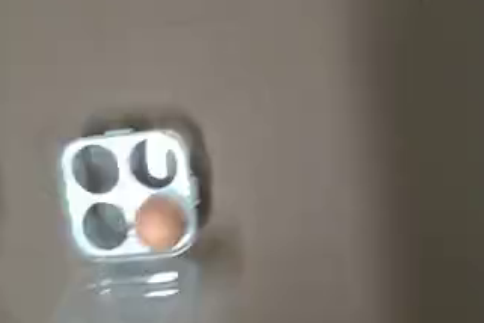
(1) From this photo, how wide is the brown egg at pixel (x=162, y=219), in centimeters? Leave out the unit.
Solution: 3.8
